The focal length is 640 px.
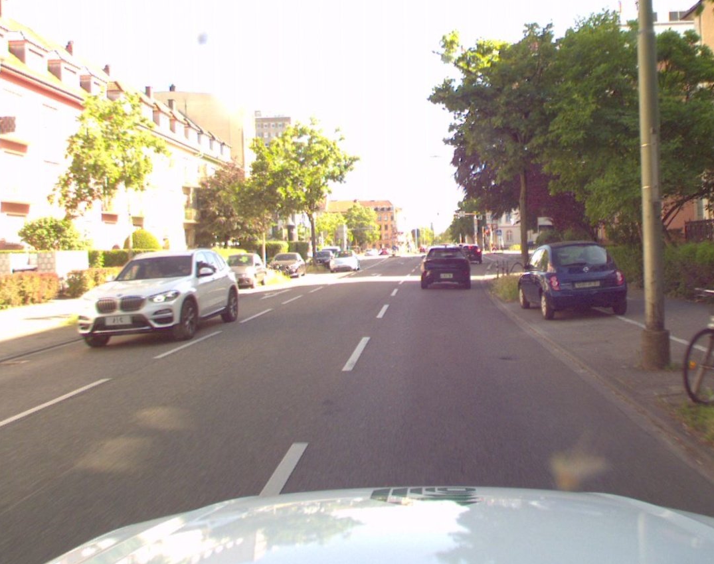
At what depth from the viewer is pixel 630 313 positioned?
12.6 metres

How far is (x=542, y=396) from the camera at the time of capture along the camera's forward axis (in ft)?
21.1

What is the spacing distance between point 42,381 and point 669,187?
46.5 feet

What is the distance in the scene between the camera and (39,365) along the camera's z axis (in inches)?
408

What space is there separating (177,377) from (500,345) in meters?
4.68

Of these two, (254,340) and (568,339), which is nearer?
(568,339)

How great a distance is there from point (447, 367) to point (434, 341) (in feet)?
7.37

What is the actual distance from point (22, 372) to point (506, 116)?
1353 centimetres

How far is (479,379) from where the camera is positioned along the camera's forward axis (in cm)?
733

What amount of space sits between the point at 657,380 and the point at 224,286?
381 inches

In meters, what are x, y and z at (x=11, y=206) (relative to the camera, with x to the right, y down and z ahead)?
(-16.27, -3.63, 32.28)

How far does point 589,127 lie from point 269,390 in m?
12.3

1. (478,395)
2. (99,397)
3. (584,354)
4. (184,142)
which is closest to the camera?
(478,395)

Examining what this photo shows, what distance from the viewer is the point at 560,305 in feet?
40.4

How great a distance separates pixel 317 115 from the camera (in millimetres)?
45546

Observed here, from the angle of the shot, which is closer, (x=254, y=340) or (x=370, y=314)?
(x=254, y=340)

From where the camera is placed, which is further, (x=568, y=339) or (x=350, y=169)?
(x=350, y=169)

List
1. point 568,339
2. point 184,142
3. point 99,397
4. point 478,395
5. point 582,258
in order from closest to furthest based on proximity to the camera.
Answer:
point 478,395 < point 99,397 < point 568,339 < point 582,258 < point 184,142

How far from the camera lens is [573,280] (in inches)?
481

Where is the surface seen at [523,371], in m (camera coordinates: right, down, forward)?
(2.07, 1.07, 7.80)

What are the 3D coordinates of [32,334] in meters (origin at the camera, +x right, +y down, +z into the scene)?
(-6.72, 1.05, 14.36)

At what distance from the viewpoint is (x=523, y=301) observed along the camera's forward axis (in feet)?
49.4

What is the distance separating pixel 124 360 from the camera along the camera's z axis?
33.0 feet
